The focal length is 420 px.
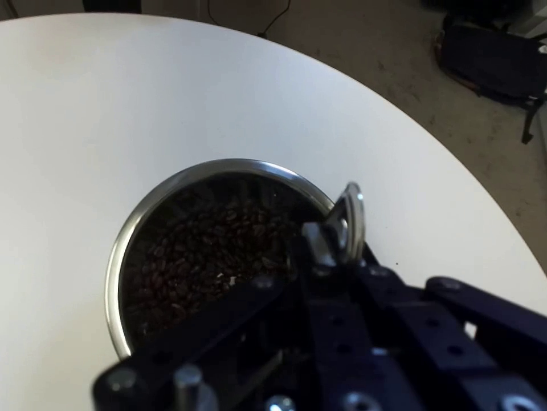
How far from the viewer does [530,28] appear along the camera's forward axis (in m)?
1.504

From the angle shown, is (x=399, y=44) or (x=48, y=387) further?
(x=399, y=44)

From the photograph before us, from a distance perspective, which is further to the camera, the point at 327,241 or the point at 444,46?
the point at 444,46

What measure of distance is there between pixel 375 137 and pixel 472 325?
36.2 cm

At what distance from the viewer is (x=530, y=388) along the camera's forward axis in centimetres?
7.8

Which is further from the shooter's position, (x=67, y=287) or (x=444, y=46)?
(x=444, y=46)

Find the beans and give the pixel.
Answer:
(212, 251)

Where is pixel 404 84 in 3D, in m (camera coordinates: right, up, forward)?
(0.433, 0.404, 1.426)

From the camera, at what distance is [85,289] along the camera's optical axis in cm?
35.5

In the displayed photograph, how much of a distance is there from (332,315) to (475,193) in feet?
1.403

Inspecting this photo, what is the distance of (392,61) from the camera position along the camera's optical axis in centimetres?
143.5

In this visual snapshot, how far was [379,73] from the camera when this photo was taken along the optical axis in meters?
1.409

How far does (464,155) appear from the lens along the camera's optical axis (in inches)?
56.07

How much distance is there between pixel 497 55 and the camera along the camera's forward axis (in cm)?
147.7

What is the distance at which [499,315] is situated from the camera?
11.1cm

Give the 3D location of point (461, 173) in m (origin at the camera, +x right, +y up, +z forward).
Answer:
(0.205, 0.035, 0.474)

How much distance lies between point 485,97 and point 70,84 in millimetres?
1464

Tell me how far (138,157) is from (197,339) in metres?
0.325
